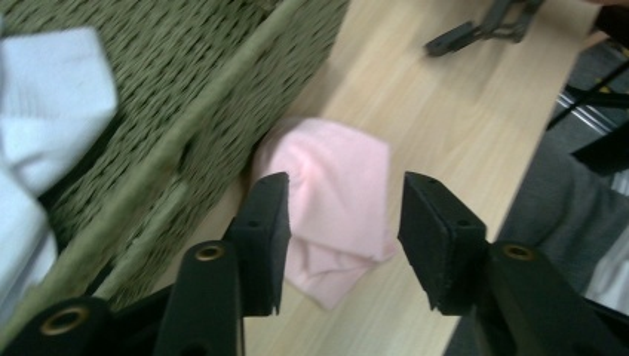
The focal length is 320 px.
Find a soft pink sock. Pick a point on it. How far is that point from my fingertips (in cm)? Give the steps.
Where the fingertips would meet: at (342, 199), depth: about 11.4 cm
Soft pink sock: at (333, 159), depth: about 24.1 cm
Forward = object depth - fingertip depth = 24.1 - 11.4 = 12.7 cm
Right of the fingertips: about 0.4 cm
Down from the fingertips: about -2.1 cm
Distance = sqrt(forward^2 + right^2 + down^2) = sqrt(12.7^2 + 0.4^2 + (-2.1)^2) = 12.9 cm
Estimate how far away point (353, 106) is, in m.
0.255
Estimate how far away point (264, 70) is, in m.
0.133
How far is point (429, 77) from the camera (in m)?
0.277
